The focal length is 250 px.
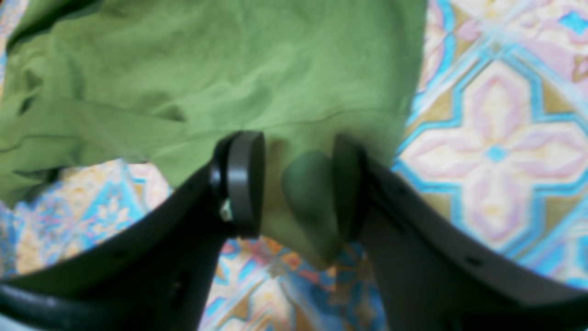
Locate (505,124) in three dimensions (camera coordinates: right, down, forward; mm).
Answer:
(104, -20, 124)

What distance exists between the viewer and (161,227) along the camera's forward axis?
66 millimetres

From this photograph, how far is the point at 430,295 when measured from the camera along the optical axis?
0.061m

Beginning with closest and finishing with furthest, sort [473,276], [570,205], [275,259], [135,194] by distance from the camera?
[473,276] → [570,205] → [275,259] → [135,194]

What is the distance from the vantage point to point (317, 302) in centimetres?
15.5

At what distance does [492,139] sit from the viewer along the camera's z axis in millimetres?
125

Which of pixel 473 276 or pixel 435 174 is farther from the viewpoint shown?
pixel 435 174

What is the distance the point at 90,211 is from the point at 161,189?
11.2cm

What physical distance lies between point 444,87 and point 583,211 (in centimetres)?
8.3

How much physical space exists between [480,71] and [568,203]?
0.074 metres

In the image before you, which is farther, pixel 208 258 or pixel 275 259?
pixel 275 259

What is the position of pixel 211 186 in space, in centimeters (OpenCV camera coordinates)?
(-2.9, 0.7, 8.8)

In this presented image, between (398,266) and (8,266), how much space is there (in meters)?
0.508

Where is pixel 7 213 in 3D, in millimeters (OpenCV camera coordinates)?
(-410, 68, 351)

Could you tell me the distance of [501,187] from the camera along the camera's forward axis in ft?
0.401

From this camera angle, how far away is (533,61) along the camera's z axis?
0.121 meters

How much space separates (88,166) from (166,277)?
0.286 m

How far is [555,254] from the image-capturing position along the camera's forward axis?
0.367 feet

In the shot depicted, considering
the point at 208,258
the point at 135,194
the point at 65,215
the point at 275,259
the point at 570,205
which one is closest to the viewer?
the point at 208,258

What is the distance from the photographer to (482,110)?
5.05 inches

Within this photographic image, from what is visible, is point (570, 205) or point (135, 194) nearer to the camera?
point (570, 205)

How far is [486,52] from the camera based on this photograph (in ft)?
0.425
